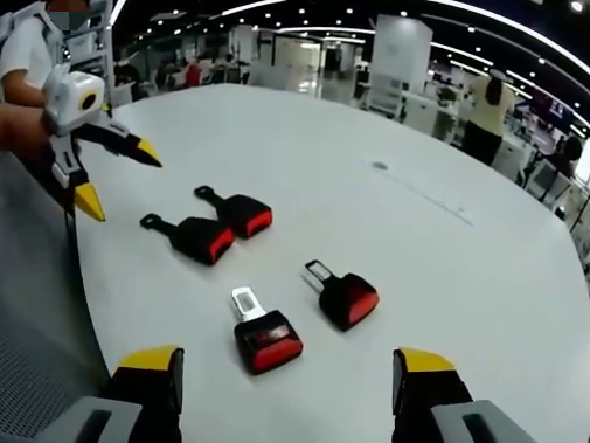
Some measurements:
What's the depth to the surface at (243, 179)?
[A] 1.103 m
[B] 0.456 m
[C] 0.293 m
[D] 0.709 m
[B]
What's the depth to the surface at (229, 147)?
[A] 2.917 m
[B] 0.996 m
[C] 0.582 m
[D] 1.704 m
[C]
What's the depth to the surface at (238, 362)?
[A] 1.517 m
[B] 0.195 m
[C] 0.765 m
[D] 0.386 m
[B]
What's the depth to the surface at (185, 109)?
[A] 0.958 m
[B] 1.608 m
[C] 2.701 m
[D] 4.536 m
[A]
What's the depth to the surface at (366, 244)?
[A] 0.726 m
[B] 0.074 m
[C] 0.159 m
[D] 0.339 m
[D]
